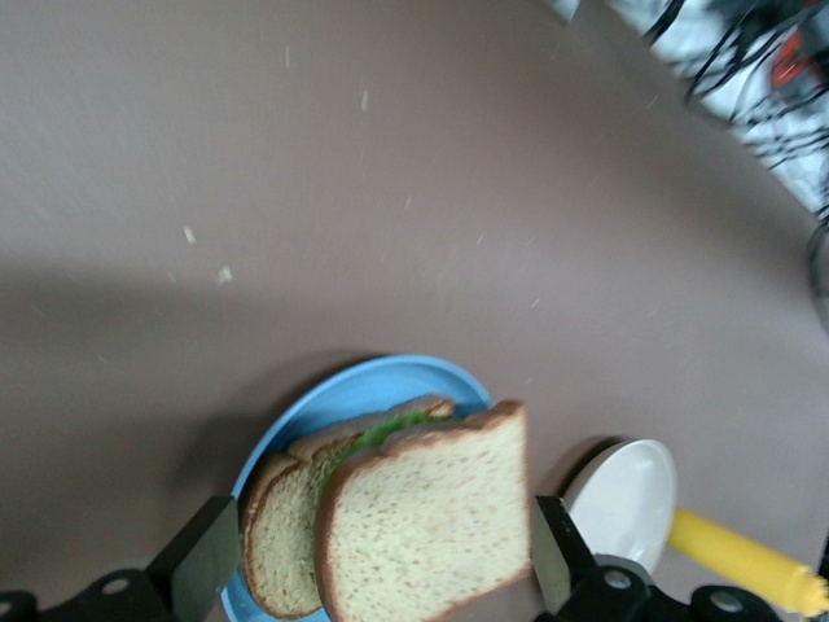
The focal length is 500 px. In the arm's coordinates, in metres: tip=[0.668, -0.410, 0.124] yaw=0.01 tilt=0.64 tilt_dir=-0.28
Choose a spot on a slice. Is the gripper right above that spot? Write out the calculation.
Slice: pixel (421, 530)
Where the gripper would land: (254, 382)
Gap right in the picture ≈ 0.056 m
Gap up in the picture ≈ -0.074 m
Picture right, in the arm's axes = (cos(yaw), sin(yaw)) = (cos(0.01), sin(0.01)) = (1.000, 0.010)
Picture up, in the arm's axes = (-sin(yaw), cos(yaw)) = (-0.010, 1.000)
Move = gap right · picture right + gap up · picture up = 0.056 · (1.000, 0.010) + (-0.074) · (-0.010, 1.000) = (0.057, -0.073) m
New position = tip + move = (0.668, -0.410) + (0.057, -0.073) = (0.725, -0.483) m
Distance to move = √(0.057² + (-0.073)²) = 0.093 m
Lined up (within 0.02 m)? 0.093 ≥ 0.02, so no
